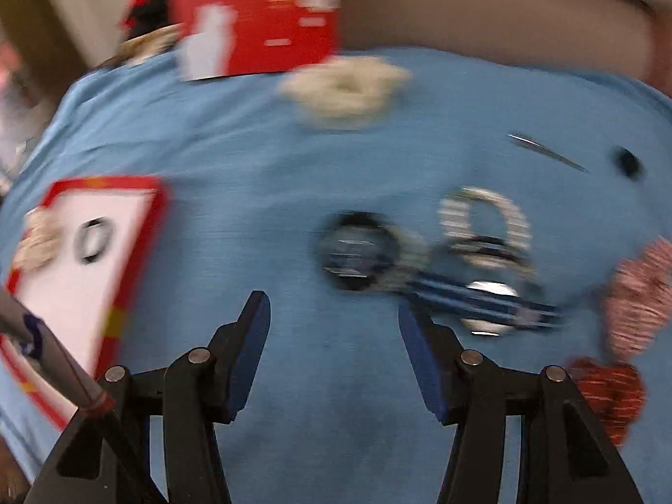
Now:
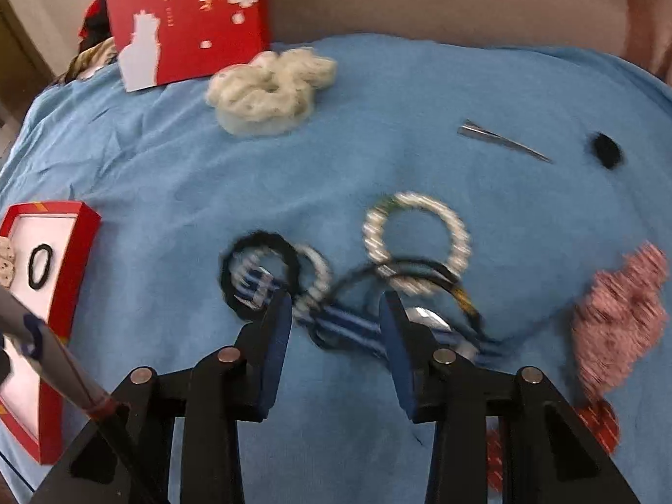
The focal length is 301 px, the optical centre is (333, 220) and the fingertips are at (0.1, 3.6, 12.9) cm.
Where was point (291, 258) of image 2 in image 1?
[385, 234]
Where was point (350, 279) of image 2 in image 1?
[435, 253]
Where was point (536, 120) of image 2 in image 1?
[573, 134]
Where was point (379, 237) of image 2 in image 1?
[453, 221]
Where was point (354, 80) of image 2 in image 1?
[420, 89]
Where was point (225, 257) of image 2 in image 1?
[319, 233]
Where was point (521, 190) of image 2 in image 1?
[562, 191]
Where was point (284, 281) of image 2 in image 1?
[380, 254]
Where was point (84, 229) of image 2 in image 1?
[151, 204]
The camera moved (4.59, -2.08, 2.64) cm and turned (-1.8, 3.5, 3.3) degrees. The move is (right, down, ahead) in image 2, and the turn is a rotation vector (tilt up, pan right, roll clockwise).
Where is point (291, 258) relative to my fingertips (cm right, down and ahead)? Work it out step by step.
Same point in image 1: (385, 234)
Lens distortion: small
With the camera's turn undone = (385, 234) rotated by (1.8, -3.5, -3.3) degrees = (367, 222)
Shift in x = 367 − 291 = 76 px
Pixels from centre = 367 − 333 = 34 px
Depth = (focal length × move right − pixels from centre × move ahead) ÷ shift = (301 × 4.59 − 34 × 2.64) ÷ 76 = (1381.59 − 89.76) ÷ 76 = 1291.83 ÷ 76 = 17.0 cm
Right of the camera = (x − centre x) × depth ÷ focal length = (291 − 333) × 17.0 ÷ 301 = -2.4 cm
Down from the camera = (y − centre y) × depth ÷ focal length = (258 − 220) × 17.0 ÷ 301 = 2.1 cm
From the fingertips = (right, down, depth) − fingertips = (-2.4, 2.1, 17.0) − (0.1, 3.6, 12.9) = (-2.5, -1.5, 4.1) cm
Is that point where the fingertips would close? no
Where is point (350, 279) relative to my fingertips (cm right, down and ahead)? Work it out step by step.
Same point in image 1: (435, 253)
Lens distortion: small
With the camera's turn undone = (435, 253) rotated by (1.8, -3.5, -3.3) degrees = (416, 238)
Shift in x = 416 − 350 = 66 px
Pixels from centre = 416 − 333 = 83 px
Depth = (focal length × move right − pixels from centre × move ahead) ÷ shift = (301 × 4.59 − 83 × 2.64) ÷ 66 = (1381.59 − 219.12) ÷ 66 = 1162.47 ÷ 66 = 17.6 cm
Right of the camera = (x − centre x) × depth ÷ focal length = (350 − 333) × 17.6 ÷ 301 = 1.0 cm
Down from the camera = (y − centre y) × depth ÷ focal length = (279 − 220) × 17.6 ÷ 301 = 3.4 cm
From the fingertips = (right, down, depth) − fingertips = (1.0, 3.4, 17.6) − (0.1, 3.6, 12.9) = (0.9, -0.2, 4.7) cm
Is that point where the fingertips would close? no
